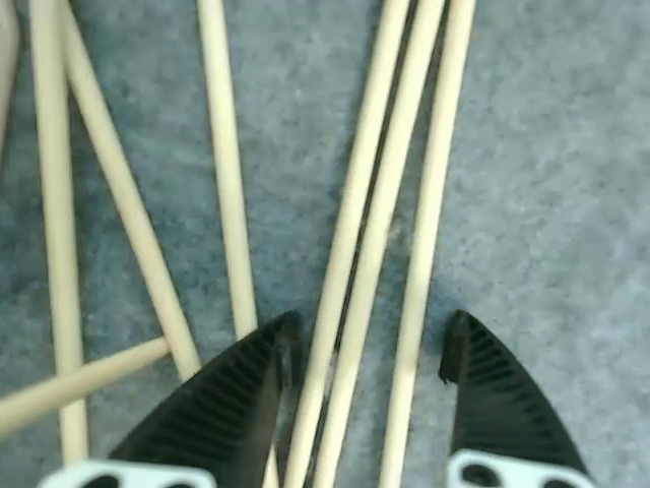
In this image, the depth of pixel (x=441, y=177) is roughly 108 millimetres.
From the look of it, pixel (x=248, y=153) is 107 millimetres from the camera.
The distance between the lens and pixel (x=444, y=42) is 106 millimetres.
From where the picture was taken, pixel (x=76, y=95) is about 103 millimetres away.
A straight line from pixel (x=8, y=310) to pixel (x=233, y=128) would be 68 millimetres long.
As the crow flies, pixel (x=563, y=237) to pixel (x=248, y=153) is 80 millimetres.
The camera sees pixel (x=233, y=128) at a depth of 105 millimetres.
